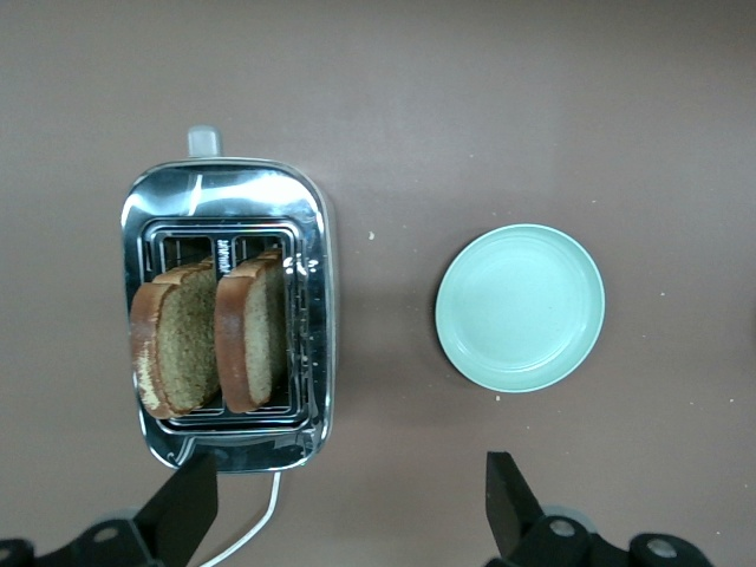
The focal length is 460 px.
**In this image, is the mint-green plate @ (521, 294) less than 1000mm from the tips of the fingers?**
Yes.

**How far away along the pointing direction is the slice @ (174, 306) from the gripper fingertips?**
15.7cm.

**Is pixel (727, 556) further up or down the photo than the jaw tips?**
Down.

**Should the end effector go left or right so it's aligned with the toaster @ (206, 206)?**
Left.

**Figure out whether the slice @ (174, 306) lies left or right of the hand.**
Left.

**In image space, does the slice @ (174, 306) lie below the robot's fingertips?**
No.

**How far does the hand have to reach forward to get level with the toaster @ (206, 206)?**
17.6cm.

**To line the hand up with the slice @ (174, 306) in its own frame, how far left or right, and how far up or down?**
Left by 13.5cm; up by 3.6cm.

